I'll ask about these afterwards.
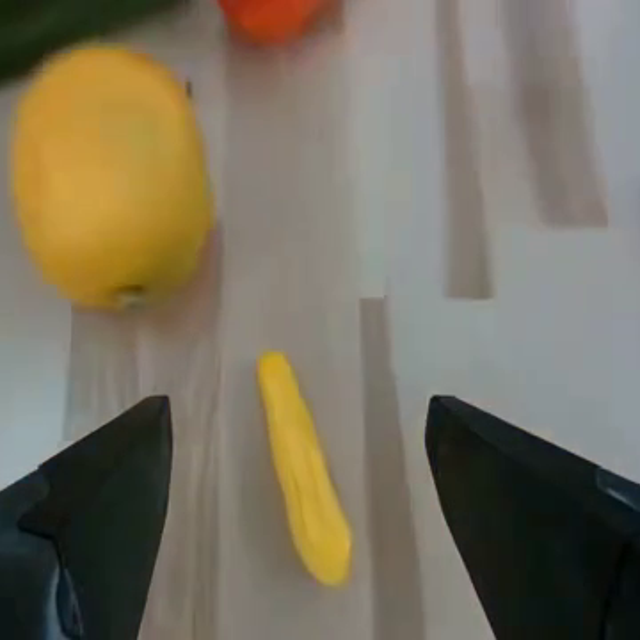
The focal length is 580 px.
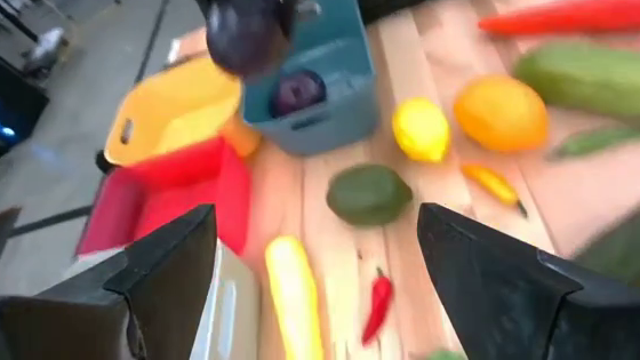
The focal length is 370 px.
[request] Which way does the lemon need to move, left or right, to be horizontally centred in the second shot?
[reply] left
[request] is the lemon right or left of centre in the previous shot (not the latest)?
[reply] left
